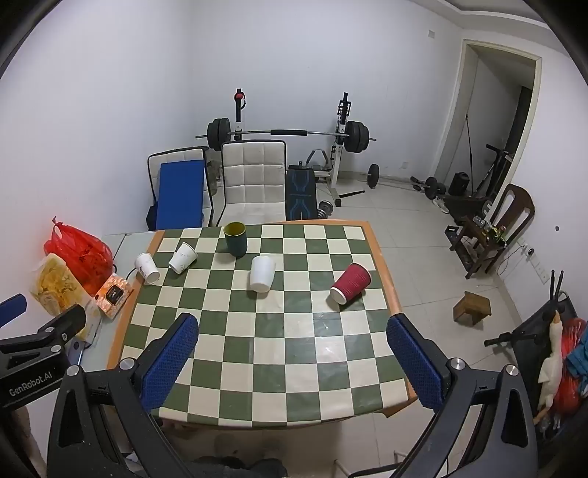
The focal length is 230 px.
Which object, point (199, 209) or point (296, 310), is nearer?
point (296, 310)

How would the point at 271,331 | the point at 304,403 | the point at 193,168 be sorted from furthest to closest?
the point at 193,168
the point at 271,331
the point at 304,403

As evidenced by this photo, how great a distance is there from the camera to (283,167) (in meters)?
1.340

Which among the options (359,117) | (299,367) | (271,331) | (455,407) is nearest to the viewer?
(455,407)

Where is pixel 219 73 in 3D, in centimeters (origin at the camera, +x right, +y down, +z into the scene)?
(-69.3, -167.1, 158.0)

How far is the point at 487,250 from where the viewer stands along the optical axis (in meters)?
1.383

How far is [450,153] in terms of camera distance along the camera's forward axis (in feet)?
7.642

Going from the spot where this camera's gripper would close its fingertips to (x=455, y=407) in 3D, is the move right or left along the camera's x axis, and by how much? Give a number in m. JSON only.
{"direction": "right", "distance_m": 0.049}

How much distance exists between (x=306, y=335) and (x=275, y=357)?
10.4 centimetres

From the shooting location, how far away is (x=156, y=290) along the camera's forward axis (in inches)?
24.98

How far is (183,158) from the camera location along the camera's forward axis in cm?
120.0

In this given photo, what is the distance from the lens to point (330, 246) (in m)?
0.809

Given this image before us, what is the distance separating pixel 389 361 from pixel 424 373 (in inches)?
22.01

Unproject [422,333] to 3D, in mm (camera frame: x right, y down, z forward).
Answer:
(899, 578, 1297)

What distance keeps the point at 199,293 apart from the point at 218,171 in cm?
200.7

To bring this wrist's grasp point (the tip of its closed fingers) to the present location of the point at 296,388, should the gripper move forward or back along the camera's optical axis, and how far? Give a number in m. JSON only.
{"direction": "forward", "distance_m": 0.342}

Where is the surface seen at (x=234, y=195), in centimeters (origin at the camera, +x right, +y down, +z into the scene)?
(-37.8, -35.8, 142.4)

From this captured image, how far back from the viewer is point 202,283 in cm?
66.9

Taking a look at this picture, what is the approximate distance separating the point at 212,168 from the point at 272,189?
1152mm

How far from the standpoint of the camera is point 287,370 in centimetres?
50.5

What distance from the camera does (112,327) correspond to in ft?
1.688

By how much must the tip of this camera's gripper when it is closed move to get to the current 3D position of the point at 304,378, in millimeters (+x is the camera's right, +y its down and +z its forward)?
(30, 279, 362)

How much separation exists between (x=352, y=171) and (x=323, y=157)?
446 millimetres

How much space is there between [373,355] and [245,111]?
2284 millimetres

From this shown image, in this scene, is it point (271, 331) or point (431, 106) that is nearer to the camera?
point (271, 331)

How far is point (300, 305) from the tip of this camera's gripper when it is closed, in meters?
0.526

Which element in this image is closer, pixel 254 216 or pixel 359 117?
pixel 254 216
